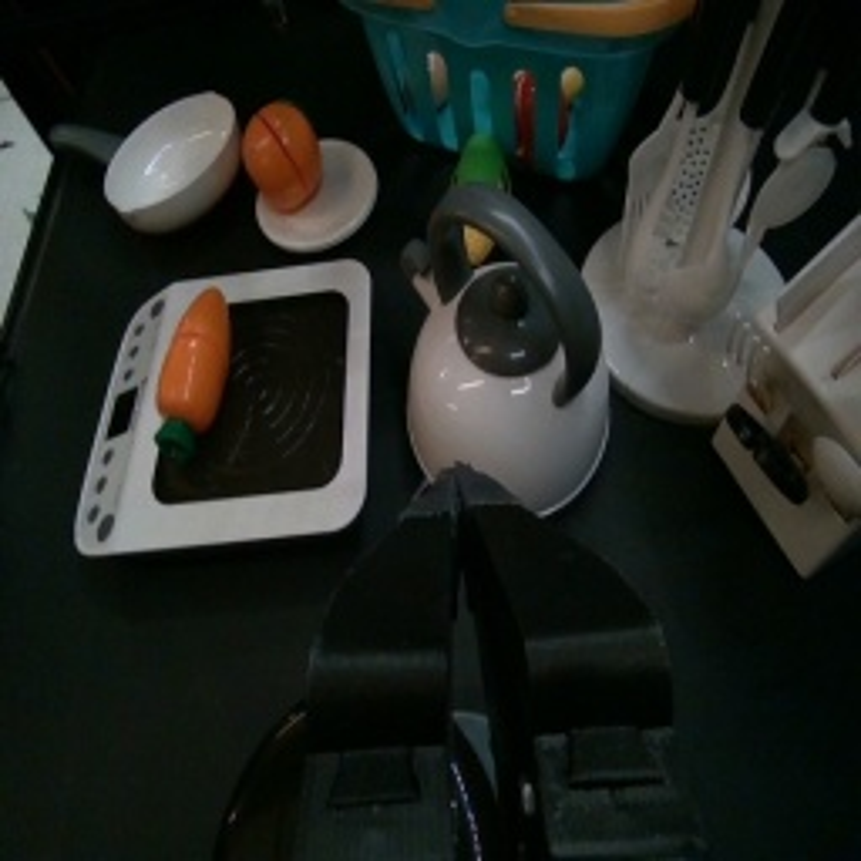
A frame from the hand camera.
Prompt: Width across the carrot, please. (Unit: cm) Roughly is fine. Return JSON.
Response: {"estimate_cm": 3}

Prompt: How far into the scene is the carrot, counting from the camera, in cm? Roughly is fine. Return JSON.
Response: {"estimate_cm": 31}

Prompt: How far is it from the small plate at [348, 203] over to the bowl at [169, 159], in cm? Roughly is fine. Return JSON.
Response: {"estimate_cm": 19}

